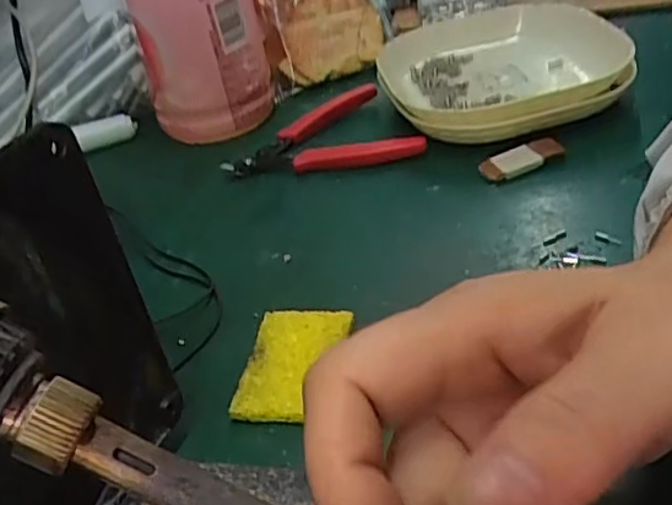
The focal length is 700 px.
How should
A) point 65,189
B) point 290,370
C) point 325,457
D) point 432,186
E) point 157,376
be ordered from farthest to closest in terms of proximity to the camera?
point 432,186 → point 290,370 → point 157,376 → point 65,189 → point 325,457

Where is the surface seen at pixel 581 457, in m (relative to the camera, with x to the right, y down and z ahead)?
(0.044, 0.036, 0.124)

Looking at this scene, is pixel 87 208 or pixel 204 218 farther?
pixel 204 218

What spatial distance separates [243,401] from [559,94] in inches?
9.30

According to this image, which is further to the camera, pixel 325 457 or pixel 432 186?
pixel 432 186

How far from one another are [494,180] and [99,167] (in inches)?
10.45

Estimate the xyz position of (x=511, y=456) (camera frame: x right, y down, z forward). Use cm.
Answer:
(3.1, 3.6, 12.5)

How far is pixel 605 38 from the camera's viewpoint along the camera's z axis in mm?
461

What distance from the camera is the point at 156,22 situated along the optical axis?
1.320 feet

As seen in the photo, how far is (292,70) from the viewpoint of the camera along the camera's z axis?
497 mm

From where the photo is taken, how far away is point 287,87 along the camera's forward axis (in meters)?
0.499

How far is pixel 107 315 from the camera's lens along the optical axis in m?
0.228

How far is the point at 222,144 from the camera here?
451 mm

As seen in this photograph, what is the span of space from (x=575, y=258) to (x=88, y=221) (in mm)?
205

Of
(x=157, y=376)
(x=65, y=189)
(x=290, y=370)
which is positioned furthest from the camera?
(x=290, y=370)

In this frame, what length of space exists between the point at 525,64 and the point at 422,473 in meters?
0.352

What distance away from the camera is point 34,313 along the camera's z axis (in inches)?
8.70

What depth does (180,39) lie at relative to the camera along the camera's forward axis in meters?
0.406

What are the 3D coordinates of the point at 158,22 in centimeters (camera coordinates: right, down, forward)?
(-10.1, -13.1, 40.1)

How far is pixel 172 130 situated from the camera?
465mm

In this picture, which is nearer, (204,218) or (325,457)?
(325,457)

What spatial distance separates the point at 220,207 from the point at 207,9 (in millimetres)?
116

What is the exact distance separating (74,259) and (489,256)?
18.4 centimetres
